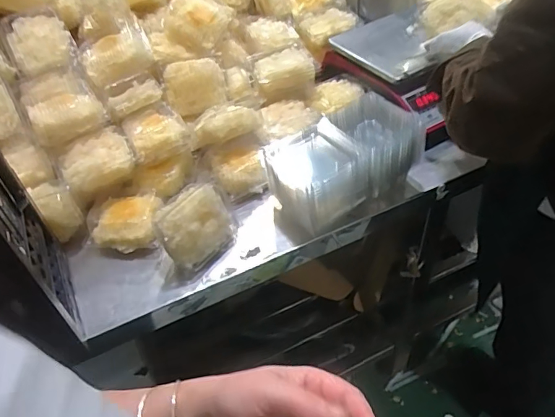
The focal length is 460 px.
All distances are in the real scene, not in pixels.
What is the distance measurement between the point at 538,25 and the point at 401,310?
92.7 cm

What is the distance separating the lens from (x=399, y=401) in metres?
1.33

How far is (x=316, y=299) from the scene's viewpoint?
135.1 centimetres

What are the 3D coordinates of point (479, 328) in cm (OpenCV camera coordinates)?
(63.1, 37.5, 147.5)

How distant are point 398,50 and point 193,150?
467 millimetres

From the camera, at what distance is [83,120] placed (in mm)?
760

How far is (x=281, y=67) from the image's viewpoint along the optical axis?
921mm

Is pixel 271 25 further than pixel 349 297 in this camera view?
No

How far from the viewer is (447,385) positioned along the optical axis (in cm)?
132.7

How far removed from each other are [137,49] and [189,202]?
34.0 centimetres

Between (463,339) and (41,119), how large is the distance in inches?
51.95

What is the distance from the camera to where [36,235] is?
25.97 inches

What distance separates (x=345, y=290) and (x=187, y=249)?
72.1cm

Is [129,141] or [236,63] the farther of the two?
[236,63]

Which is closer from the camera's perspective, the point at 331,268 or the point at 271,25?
the point at 271,25

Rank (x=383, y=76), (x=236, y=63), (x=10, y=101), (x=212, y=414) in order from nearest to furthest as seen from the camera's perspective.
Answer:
(x=212, y=414), (x=10, y=101), (x=383, y=76), (x=236, y=63)

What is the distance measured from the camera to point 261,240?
744 millimetres

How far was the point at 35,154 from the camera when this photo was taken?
773mm

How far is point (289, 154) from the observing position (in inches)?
30.14

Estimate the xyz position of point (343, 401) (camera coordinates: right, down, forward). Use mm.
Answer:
(41, 120, 290)

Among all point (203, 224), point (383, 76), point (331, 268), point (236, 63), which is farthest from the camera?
point (331, 268)

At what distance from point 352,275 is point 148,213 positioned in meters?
0.71

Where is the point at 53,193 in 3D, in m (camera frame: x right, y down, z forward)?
(-0.350, -0.024, 0.714)
